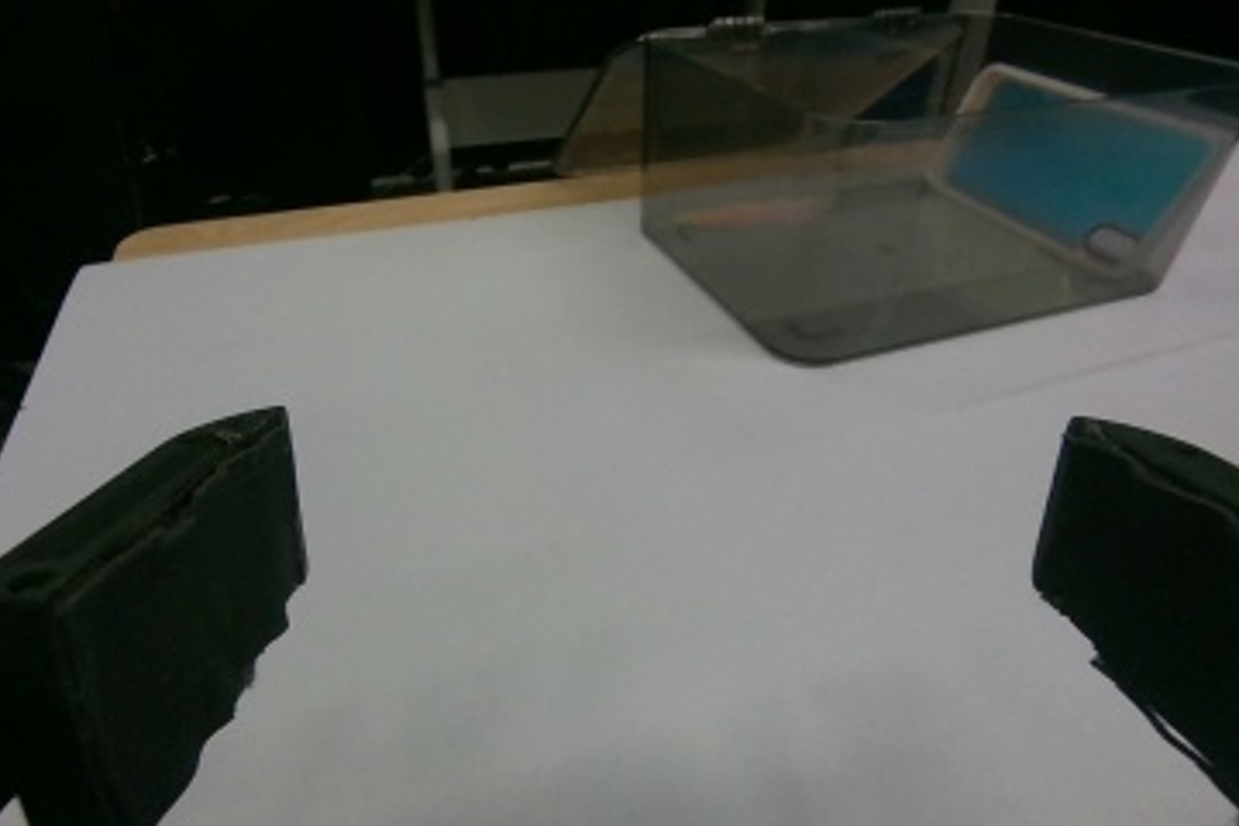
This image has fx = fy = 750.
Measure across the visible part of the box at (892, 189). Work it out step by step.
Physical span ≈ 25.7 cm
Edge pixels: (645, 189), (1209, 189)
Span in the image = 1209 − 645 = 564 px
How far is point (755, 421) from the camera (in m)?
0.280
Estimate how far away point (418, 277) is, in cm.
37.1
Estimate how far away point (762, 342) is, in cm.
32.3
